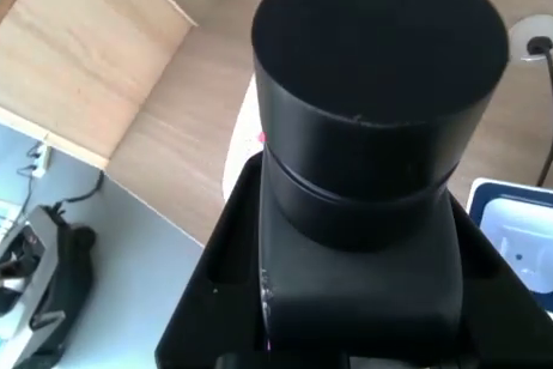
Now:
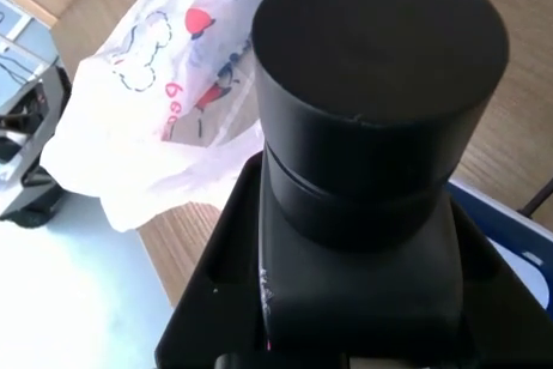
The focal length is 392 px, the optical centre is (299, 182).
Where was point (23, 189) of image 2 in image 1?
[33, 333]
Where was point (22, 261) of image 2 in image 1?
out of view
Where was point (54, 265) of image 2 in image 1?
out of view
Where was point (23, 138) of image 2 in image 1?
[20, 283]
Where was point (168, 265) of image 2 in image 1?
hidden
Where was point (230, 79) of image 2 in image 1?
hidden
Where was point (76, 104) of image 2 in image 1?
hidden
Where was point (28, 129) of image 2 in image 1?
[23, 273]
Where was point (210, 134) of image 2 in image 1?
hidden
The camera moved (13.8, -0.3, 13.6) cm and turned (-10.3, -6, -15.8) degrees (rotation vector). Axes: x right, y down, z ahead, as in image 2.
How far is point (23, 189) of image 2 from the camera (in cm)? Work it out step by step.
Same point in image 1: (33, 333)
Lens distortion: small
With the camera's turn undone = (33, 333) rotated by (10.3, 6, 15.8) degrees = (78, 187)
Disparity in x = 78 - 23 = 55 px
Pixels from centre = 78 - 299 = -221 px
Depth = (focal length * move right - pixels from centre * move ahead) / disparity = (392 * 13.8 - (-221) * 13.6) / 55 = (5409.6 - (-3005.6)) / 55 = 8415.2 / 55 = 153.0 cm
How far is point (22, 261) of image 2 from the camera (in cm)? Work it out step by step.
Same point in image 1: out of view, so can't triangulate
Estimated depth ≈ 173.1 cm
